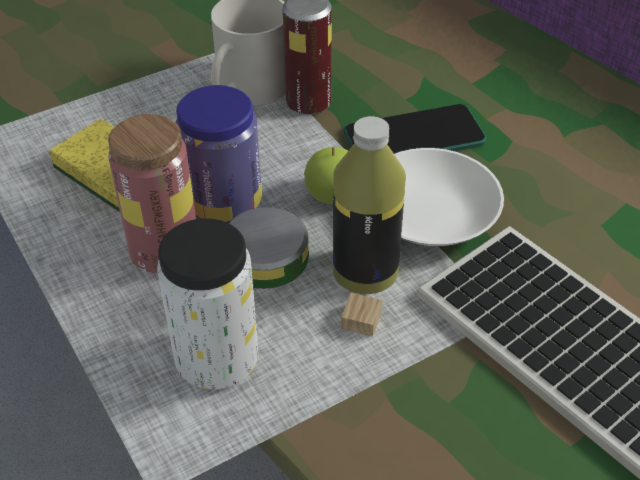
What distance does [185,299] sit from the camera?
74.8 centimetres

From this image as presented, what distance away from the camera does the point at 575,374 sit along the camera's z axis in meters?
0.83

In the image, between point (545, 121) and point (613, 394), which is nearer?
point (613, 394)

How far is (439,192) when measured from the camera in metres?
1.01

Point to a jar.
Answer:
(221, 151)

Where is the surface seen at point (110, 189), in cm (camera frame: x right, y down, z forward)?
(-21.7, -5.2, 98.4)

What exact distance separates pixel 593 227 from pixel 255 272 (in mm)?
353

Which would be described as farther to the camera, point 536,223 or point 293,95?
point 293,95

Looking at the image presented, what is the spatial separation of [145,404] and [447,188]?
395 mm

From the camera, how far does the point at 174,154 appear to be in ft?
2.77

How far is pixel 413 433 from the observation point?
80.6 cm

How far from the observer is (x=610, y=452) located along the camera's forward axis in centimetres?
78.6

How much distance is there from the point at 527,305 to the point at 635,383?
0.12 metres

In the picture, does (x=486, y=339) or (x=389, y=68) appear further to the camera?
(x=389, y=68)

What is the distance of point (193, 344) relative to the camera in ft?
2.59

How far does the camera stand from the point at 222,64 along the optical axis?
3.605ft

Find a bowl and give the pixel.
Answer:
(447, 197)

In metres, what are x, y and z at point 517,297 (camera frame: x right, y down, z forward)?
(0.184, 0.054, 0.889)

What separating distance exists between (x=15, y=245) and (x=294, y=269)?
1097 millimetres
